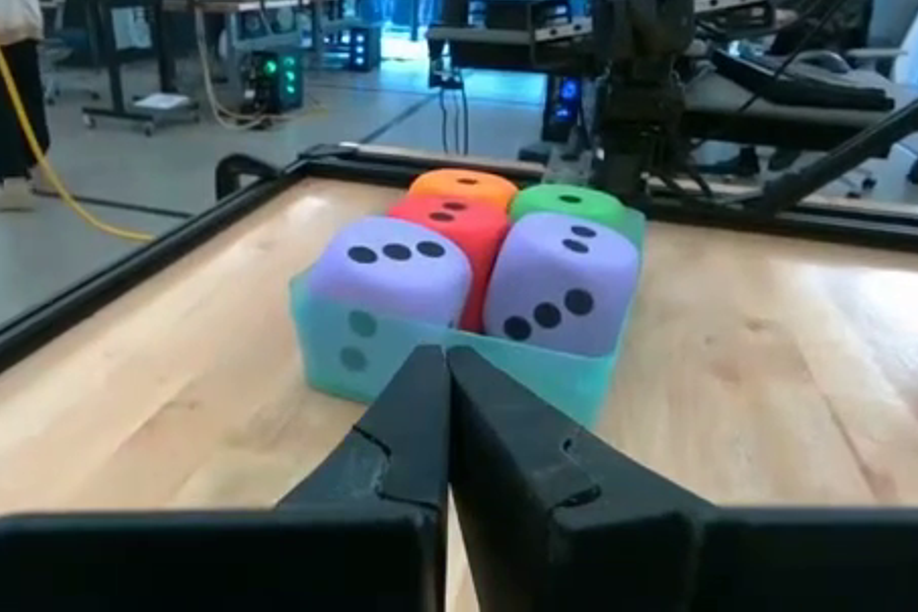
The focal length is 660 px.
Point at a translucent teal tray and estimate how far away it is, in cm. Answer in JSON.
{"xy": [357, 341], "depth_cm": 36.3}
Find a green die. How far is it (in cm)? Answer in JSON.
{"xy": [582, 203], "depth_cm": 48.6}
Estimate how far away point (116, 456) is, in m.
0.338
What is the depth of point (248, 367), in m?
0.418
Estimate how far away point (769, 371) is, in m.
0.431
